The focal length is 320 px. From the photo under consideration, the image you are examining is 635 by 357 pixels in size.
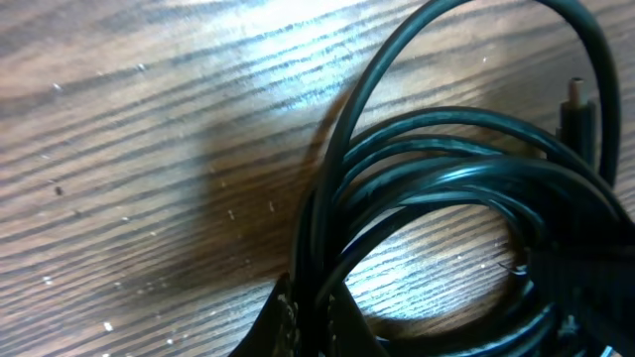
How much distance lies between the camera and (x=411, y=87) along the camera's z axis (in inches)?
4.14

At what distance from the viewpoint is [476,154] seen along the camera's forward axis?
10.7cm

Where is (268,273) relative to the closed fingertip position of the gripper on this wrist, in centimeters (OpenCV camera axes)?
(-1.6, -0.2, 1.2)

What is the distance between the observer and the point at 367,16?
0.100 metres

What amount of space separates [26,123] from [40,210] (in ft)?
0.085

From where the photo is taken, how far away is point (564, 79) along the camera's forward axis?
11.1cm

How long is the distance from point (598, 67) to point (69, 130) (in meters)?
0.172

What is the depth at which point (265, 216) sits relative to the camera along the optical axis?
0.105 metres

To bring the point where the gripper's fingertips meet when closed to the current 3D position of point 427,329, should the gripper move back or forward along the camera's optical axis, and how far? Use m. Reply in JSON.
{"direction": "forward", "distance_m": 0.023}

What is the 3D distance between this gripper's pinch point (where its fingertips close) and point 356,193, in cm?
3.2

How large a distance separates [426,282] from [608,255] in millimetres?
52

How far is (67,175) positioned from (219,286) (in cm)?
5.7

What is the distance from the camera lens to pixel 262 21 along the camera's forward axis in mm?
97

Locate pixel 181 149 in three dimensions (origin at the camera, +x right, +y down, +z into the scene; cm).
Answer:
(-4.2, -0.9, 9.9)

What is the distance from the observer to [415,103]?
10.6 cm

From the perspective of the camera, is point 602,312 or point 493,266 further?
point 493,266

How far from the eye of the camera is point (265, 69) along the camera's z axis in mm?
99

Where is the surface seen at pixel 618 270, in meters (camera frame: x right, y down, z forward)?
(0.077, 0.023, 0.082)

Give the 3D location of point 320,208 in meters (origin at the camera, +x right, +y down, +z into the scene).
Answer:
(0.001, 0.009, 0.095)

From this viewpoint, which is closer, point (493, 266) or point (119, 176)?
point (119, 176)

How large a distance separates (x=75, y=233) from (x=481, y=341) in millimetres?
142

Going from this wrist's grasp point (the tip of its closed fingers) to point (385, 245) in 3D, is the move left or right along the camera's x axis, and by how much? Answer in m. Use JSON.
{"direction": "right", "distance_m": 0.024}

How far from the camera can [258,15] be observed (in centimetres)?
9.7

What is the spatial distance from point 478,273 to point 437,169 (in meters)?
0.048
